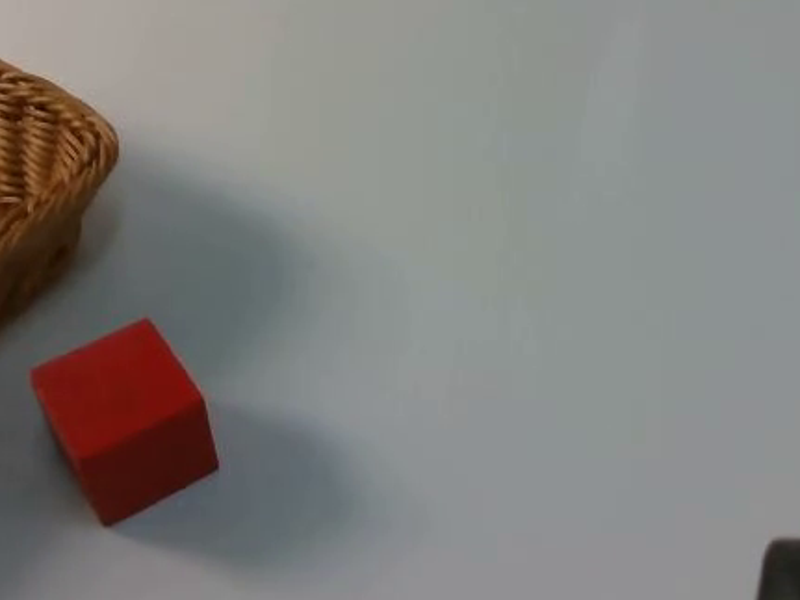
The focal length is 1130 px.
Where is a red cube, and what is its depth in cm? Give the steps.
Pixel: (125, 409)
Opposite edges: (92, 343), (167, 495)
Apparent span = sqrt((167 - 92)^2 + (495 - 343)^2) = 169 px
Physical span: about 6.6 cm
Distance = focal length * physical span / apparent span = 1130 * 6.6 / 169 = 44.1 cm
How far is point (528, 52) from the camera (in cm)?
63.8
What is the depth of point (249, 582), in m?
0.427
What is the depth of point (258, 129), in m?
0.597
